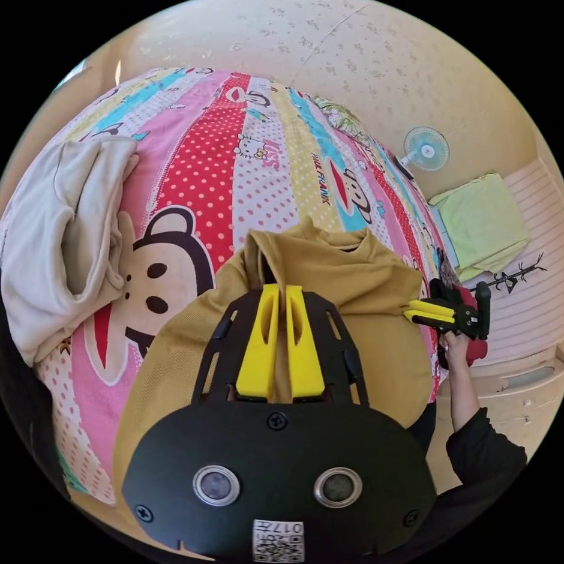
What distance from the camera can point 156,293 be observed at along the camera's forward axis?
0.16 metres

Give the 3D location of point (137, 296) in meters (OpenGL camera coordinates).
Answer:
(-0.160, -0.013, -0.148)

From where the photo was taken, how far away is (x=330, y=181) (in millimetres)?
371

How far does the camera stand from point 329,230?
0.31 meters

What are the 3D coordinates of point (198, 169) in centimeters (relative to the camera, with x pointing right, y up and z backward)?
(-13.4, 18.3, -22.1)

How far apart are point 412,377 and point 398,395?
0.219ft

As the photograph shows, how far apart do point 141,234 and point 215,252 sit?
0.10 m

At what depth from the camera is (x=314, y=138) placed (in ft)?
1.40

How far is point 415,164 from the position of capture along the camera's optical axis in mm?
899

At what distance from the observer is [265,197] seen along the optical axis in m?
0.26

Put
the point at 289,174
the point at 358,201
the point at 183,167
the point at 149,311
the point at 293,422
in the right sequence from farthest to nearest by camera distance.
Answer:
the point at 358,201
the point at 289,174
the point at 183,167
the point at 149,311
the point at 293,422

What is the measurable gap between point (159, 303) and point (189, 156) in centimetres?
25.0

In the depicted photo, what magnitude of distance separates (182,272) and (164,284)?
25mm

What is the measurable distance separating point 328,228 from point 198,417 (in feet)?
1.06

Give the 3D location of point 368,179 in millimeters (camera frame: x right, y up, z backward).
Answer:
(318, 388, -520)

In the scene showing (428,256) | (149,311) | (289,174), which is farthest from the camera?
(428,256)

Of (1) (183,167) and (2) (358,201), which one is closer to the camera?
(1) (183,167)

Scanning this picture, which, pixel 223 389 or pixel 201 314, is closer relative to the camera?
pixel 223 389

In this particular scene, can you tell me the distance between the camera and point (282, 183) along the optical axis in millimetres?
286

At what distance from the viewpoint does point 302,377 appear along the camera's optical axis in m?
0.06

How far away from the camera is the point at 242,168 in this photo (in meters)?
0.26

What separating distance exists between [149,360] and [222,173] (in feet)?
0.91
